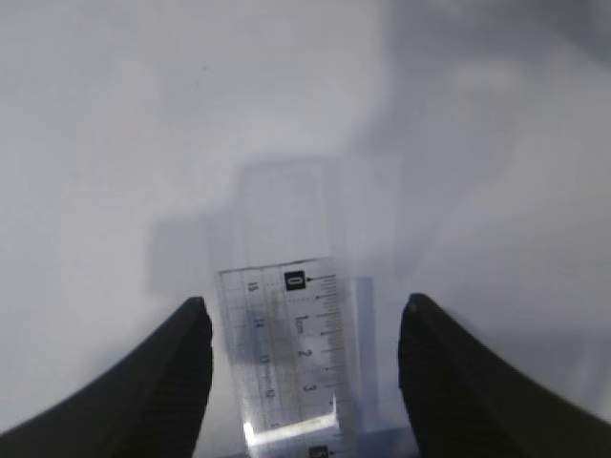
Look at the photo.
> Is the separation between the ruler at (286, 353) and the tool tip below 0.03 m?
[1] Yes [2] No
[1] Yes
